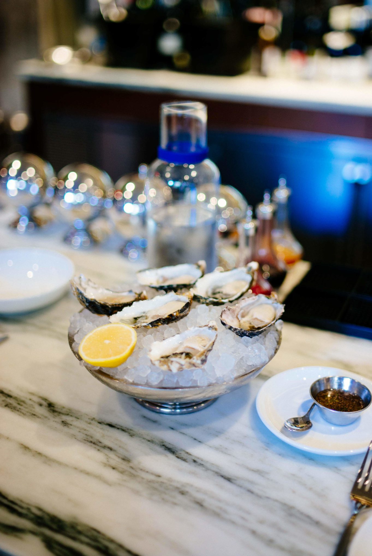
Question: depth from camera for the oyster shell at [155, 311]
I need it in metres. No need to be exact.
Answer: 0.90m.

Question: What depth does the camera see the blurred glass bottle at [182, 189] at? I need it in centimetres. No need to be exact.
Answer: 112cm.

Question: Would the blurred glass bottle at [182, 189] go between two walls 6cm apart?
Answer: No.

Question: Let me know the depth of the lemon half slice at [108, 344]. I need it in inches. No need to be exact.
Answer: 32in.

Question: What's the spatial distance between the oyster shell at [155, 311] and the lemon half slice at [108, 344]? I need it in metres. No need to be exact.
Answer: 0.10m.

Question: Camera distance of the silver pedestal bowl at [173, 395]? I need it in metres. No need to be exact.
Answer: 0.79m.

